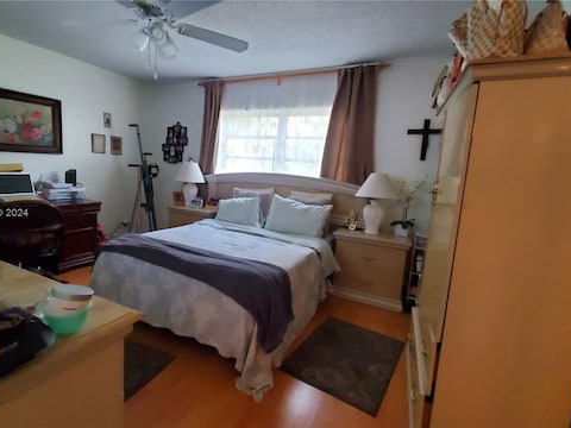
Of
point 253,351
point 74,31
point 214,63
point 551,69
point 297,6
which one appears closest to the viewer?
point 551,69

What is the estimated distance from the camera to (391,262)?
2847 mm

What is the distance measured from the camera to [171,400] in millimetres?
1595

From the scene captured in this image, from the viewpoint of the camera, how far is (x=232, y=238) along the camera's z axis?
8.75 feet

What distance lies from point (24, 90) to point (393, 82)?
12.1ft

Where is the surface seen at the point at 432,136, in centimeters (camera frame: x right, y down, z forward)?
(136, -73, 304)

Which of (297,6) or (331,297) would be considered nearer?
(297,6)

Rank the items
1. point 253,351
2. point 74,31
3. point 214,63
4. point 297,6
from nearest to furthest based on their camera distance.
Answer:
point 253,351 < point 297,6 < point 74,31 < point 214,63

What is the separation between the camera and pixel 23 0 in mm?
2034

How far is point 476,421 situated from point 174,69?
3944mm

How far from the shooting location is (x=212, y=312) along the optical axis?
183 centimetres

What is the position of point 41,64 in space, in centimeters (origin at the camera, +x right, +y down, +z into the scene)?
(-256, -156, 298)

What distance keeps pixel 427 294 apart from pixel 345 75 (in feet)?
8.33

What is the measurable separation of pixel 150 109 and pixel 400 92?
3321 millimetres

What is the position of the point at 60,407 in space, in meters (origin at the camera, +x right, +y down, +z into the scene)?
(-0.49, 0.42, 0.62)

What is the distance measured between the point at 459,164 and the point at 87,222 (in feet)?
11.8

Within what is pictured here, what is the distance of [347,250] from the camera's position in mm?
2985

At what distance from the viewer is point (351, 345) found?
2.26 metres

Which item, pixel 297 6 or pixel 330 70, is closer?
pixel 297 6

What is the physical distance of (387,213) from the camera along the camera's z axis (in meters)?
3.27

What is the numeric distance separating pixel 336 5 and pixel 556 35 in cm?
152

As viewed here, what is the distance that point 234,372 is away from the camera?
185cm

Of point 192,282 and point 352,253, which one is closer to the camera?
point 192,282
